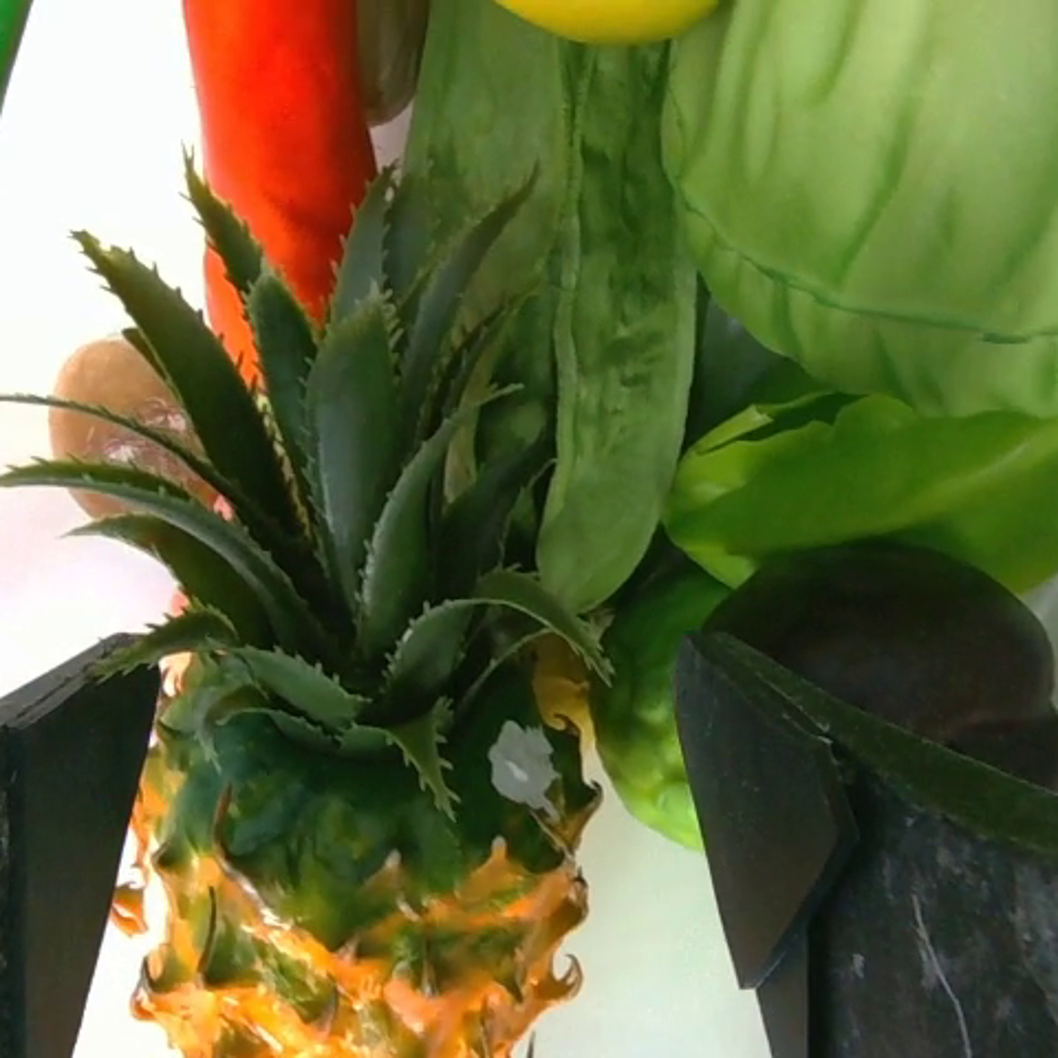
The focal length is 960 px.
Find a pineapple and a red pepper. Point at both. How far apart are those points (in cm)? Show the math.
Pineapple: at (369, 884), depth ≈ 15.4 cm
Red pepper: at (278, 122), depth ≈ 15.2 cm
Difference in the image plane ≈ 12.3 cm
Depth difference = 15.4 - 15.2 = 0.2 cm
Distance = √(difference in the image plane² + depth difference²) = √(12.3² + 0.2²) = 12.3 cm
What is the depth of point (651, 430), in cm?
17.9
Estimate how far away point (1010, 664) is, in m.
0.146
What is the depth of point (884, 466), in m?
0.168
